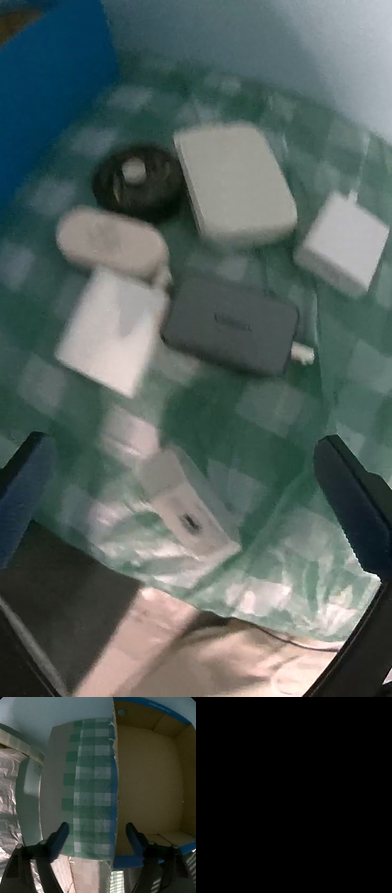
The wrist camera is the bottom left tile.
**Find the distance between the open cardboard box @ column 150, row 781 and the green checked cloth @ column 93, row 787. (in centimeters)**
14.1cm.

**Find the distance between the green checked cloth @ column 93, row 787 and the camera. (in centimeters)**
20.9cm.

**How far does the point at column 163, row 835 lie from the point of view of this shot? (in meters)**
0.181m.

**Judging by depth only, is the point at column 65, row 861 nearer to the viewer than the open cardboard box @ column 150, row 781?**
No.

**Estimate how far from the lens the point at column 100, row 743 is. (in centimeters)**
21.3cm.

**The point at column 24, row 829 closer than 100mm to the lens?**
No.

